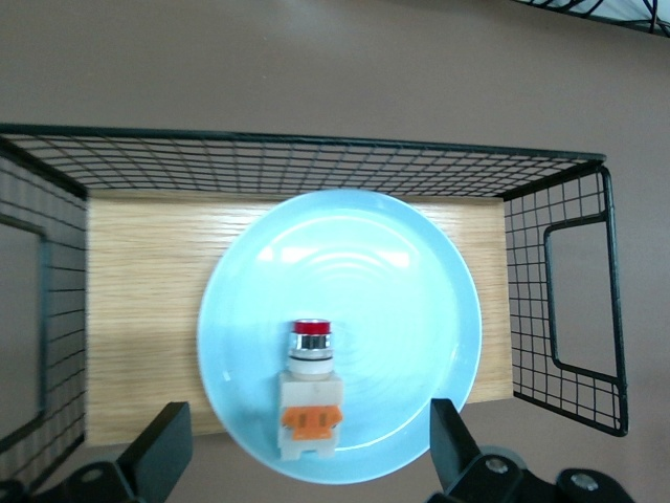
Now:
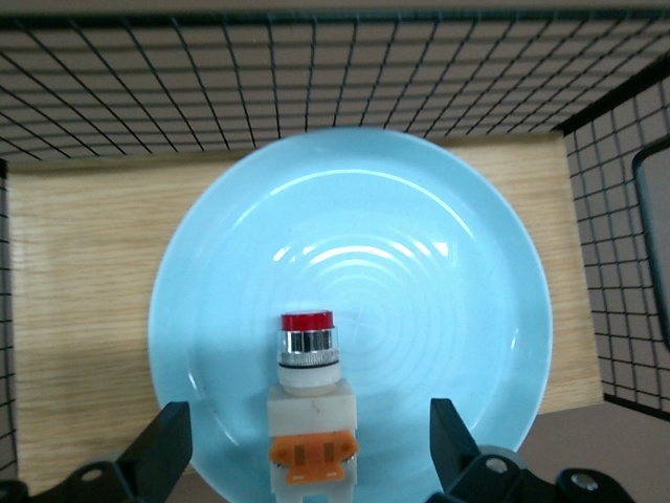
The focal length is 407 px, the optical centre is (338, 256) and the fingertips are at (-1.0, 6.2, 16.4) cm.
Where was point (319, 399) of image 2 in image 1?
[319, 383]
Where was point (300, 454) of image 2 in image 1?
[303, 420]
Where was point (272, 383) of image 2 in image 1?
[282, 369]
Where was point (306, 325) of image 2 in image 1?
[312, 330]
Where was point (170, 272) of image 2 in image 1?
[214, 285]
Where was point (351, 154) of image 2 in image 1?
[349, 206]
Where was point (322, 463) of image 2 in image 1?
[318, 427]
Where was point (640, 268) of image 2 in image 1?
[542, 306]
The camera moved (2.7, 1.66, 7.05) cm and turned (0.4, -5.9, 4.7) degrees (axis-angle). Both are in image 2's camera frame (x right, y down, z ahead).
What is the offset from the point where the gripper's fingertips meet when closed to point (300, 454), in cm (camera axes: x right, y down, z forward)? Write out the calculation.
Match in image 1: (303, 420)
Lens distortion: small
Corrected for the turn = (303, 420) rotated by (-0.4, 5.9, -4.7) degrees = (359, 424)
Parallax in x = 359 - 300 = 59 px
Pixels from centre = 359 - 338 = 21 px
Depth = (focal length * move right - pixels from centre * move ahead) / parallax = (407 * 2.7 - 21 * 7.05) / 59 = (1098.9 - 148.05) / 59 = 950.85 / 59 = 16.1 cm
Right of the camera = (x - centre x) * depth / focal length = (300 - 338) * 16.1 / 407 = -1.5 cm
Down from the camera = (y - centre y) * depth / focal length = (454 - 256) * 16.1 / 407 = 7.8 cm
Offset = (right, down, depth) - fingertips = (-1.5, 7.8, 16.1) - (-1.0, 6.2, 16.4) = (-0.5, 1.6, -0.3) cm
Would closing now pinch that exact spot? maybe
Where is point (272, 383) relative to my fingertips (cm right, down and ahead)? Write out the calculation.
Match in image 1: (282, 369)
Lens distortion: small
Corrected for the turn = (282, 369) rotated by (-0.4, 5.9, -4.7) degrees = (334, 374)
Parallax in x = 334 - 272 = 62 px
Pixels from centre = 334 - 338 = -4 px
Depth = (focal length * move right - pixels from centre * move ahead) / parallax = (407 * 2.7 - (-4) * 7.05) / 62 = (1098.9 - (-28.2)) / 62 = 1127.1 / 62 = 18.2 cm
Right of the camera = (x - centre x) * depth / focal length = (272 - 338) * 18.2 / 407 = -3.0 cm
Down from the camera = (y - centre y) * depth / focal length = (383 - 256) * 18.2 / 407 = 5.7 cm
Offset = (right, down, depth) - fingertips = (-3.0, 5.7, 18.2) - (-1.0, 6.2, 16.4) = (-2.0, -0.5, 1.8) cm
Would closing now pinch that exact spot? no
